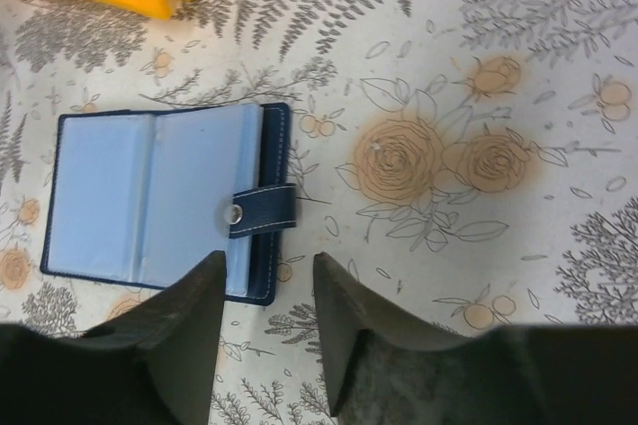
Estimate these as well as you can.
left/right shift for the card holder seen at column 263, row 209 = Left 3 mm
end effector approach distance the card holder seen at column 263, row 209 = 37 mm
